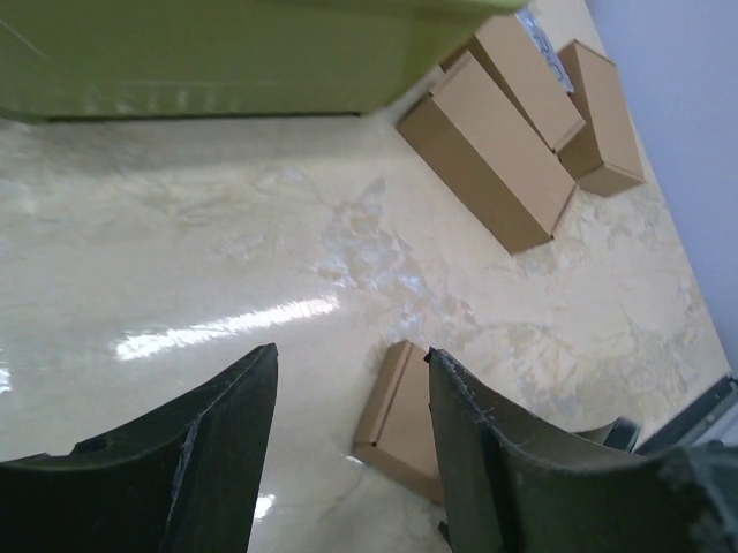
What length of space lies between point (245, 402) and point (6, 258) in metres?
0.225

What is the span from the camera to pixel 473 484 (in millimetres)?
85

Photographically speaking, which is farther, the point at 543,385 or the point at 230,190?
the point at 543,385

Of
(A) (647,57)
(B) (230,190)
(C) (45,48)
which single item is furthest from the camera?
(A) (647,57)

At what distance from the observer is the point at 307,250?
345 millimetres

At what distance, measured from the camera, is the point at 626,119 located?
0.580m

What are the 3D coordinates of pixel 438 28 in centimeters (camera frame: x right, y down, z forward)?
(4.0, -16.2, 28.6)

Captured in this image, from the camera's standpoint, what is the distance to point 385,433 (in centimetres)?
30.7

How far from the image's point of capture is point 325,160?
376 millimetres

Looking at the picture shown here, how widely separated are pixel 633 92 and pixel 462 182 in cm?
52.0

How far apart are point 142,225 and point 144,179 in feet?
0.108

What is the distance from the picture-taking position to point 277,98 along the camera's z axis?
31.7cm

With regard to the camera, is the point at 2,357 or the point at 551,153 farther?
the point at 551,153

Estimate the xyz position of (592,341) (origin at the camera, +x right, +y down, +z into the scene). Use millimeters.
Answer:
(243, 69, 503)

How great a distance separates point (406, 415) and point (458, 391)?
229mm

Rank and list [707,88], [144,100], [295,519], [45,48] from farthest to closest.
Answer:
[707,88] > [295,519] > [144,100] > [45,48]

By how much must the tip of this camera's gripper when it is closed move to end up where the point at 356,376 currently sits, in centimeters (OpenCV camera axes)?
(-0.6, 4.8, 19.1)

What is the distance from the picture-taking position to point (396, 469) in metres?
0.319

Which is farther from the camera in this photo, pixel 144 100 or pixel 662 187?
pixel 662 187

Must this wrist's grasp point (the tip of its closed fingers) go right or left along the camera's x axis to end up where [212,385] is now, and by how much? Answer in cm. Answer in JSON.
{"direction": "left", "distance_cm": 3.0}

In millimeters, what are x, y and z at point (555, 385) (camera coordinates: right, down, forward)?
(181, 106, 453)

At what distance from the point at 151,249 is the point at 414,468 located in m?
0.229

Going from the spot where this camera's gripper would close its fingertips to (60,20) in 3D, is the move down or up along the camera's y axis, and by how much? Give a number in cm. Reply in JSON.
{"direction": "up", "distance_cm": 13.7}

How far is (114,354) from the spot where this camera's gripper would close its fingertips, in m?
0.185

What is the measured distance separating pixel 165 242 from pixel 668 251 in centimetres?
67.4

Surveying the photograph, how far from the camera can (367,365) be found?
0.347 metres

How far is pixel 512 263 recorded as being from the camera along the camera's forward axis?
1.530ft
